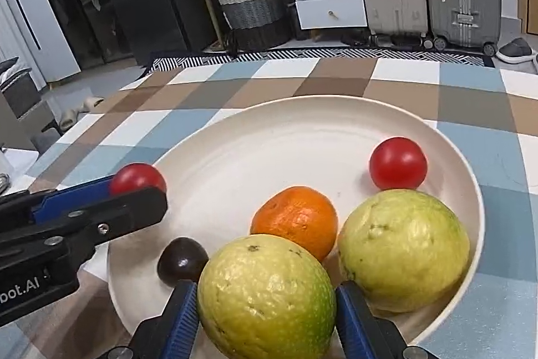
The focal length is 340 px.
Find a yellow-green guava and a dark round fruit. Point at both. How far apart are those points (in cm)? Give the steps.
Yellow-green guava: at (266, 310), depth ≈ 9.7 cm
Dark round fruit: at (182, 260), depth ≈ 15.7 cm
Difference across the image ≈ 4.0 cm
Depth difference = 15.7 - 9.7 = 6.0 cm
Distance = sqrt(difference across the image^2 + depth difference^2) = sqrt(4.0^2 + 6.0^2) = 7.2 cm
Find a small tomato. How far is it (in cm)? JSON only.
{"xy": [396, 162], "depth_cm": 16.4}
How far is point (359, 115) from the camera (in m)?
0.21
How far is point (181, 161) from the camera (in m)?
0.23
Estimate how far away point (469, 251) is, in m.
0.12
